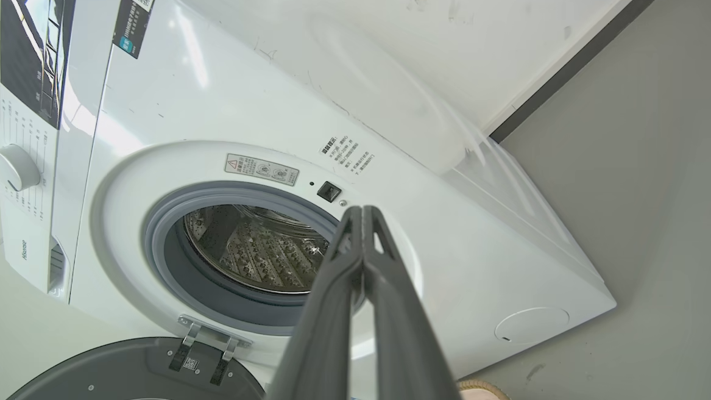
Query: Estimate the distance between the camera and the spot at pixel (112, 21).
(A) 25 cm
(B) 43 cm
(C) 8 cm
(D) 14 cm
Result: (A) 25 cm
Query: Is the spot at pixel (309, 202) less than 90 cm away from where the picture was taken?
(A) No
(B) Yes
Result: (B) Yes
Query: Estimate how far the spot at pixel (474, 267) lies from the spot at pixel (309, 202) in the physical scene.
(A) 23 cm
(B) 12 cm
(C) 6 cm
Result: (A) 23 cm
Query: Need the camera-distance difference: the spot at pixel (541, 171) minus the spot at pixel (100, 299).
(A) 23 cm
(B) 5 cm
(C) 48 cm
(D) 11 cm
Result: (A) 23 cm
